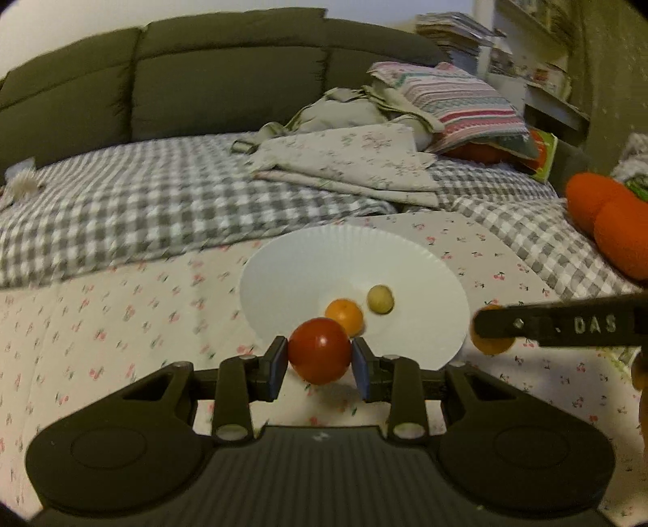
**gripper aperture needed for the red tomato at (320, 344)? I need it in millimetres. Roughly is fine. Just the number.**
30

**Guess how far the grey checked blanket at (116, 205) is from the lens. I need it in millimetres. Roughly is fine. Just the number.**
339

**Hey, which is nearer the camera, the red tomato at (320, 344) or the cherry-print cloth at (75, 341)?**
red tomato

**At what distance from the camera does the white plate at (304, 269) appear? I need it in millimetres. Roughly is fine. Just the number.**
316

